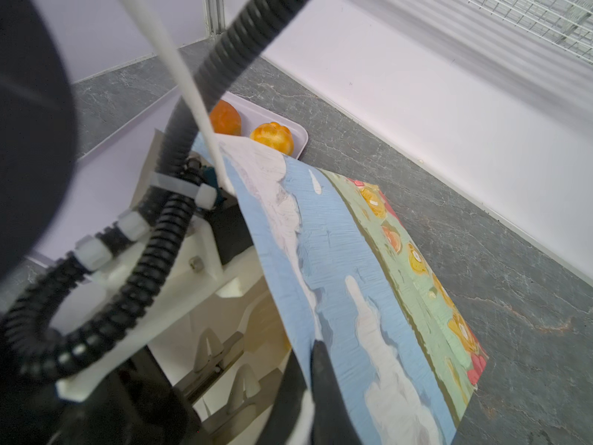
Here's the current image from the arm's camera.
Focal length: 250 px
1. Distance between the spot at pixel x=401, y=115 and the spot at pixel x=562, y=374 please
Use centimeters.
45.9 cm
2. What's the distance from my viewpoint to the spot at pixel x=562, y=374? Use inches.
13.3 in
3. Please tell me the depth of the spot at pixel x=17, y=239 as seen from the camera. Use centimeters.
7.0 cm
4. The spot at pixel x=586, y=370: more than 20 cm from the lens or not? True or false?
true
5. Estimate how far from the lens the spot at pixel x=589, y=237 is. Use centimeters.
41.3 cm
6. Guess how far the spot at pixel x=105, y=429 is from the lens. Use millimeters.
80 mm
